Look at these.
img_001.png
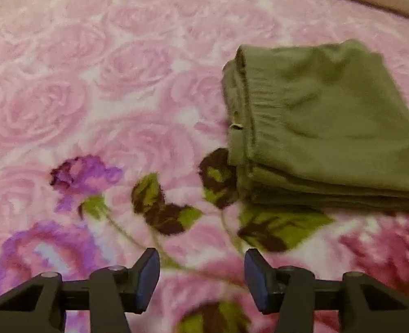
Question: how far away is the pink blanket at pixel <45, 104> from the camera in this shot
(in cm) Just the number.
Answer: 29.8

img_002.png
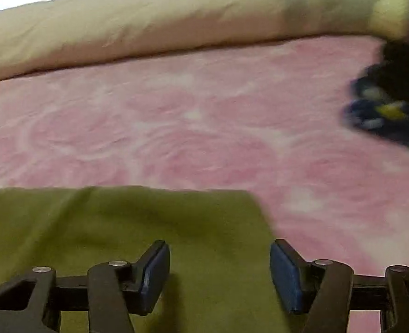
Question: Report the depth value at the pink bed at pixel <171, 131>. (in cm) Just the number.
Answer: 35.6

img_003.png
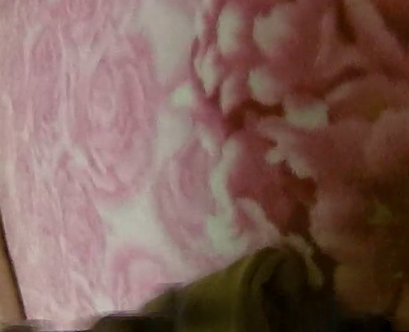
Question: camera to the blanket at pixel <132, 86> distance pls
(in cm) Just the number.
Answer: 25.1

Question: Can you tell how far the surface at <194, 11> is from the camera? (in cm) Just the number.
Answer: 19.6

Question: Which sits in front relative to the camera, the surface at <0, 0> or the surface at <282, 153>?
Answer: surface at <282, 153>

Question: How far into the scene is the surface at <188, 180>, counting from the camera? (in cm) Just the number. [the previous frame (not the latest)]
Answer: 27.9

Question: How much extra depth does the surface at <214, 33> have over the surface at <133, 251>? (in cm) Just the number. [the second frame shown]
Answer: 44.6

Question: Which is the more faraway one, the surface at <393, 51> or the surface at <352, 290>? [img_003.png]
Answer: surface at <352, 290>

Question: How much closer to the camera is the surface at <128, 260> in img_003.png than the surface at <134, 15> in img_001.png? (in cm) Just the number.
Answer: 17.0

